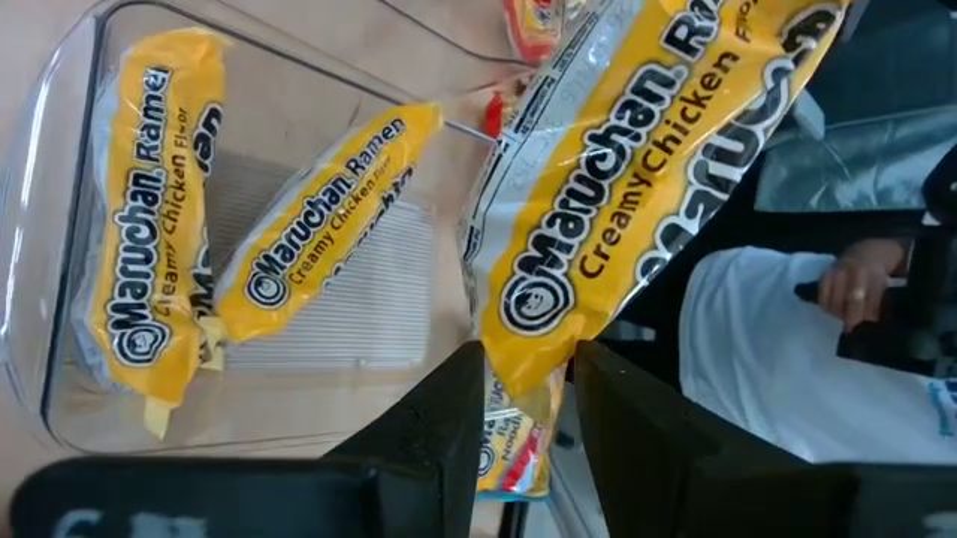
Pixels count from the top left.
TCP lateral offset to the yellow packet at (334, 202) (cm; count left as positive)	+7.3
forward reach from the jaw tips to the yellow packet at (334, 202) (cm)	10.3
